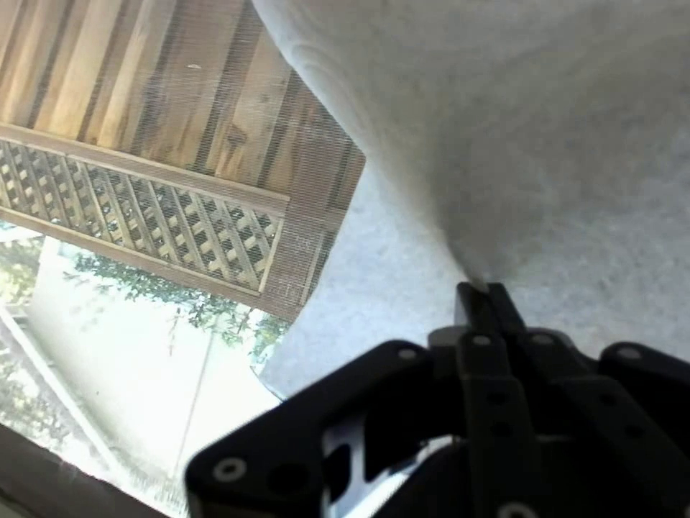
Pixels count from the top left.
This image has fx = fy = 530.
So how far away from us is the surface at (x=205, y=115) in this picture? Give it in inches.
It's roughly 13.0 in from the lens.

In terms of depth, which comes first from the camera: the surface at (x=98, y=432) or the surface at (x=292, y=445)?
the surface at (x=292, y=445)

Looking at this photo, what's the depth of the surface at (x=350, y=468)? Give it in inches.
It's roughly 4.1 in from the lens.

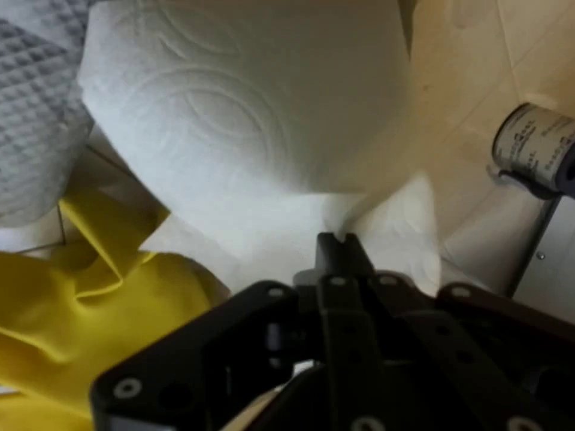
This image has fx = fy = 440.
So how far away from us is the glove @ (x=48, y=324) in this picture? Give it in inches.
It's roughly 7.5 in from the lens.

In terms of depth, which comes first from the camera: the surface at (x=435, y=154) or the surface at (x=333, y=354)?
the surface at (x=333, y=354)

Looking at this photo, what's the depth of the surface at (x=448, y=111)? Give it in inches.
It's roughly 12.0 in from the lens.

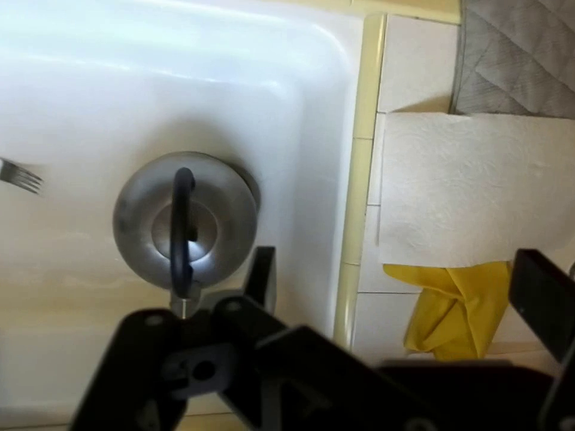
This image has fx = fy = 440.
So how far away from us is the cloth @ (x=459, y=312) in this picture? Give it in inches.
It's roughly 21.0 in from the lens.

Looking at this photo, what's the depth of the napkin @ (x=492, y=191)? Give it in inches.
It's roughly 19.4 in from the lens.

